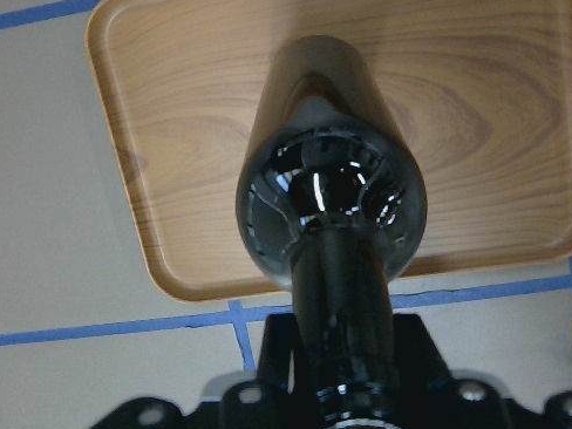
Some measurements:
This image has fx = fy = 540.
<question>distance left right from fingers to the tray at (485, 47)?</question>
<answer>Right: 10.3 centimeters.</answer>
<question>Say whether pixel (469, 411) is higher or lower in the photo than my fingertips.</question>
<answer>Lower.</answer>
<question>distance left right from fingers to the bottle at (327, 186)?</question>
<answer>Left: 0.4 centimeters.</answer>
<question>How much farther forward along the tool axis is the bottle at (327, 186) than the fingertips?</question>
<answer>2.4 centimeters.</answer>
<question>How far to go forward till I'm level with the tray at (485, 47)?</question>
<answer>18.9 centimeters.</answer>
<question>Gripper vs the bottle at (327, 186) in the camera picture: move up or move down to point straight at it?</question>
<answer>Up.</answer>
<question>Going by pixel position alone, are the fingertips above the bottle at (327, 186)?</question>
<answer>No.</answer>
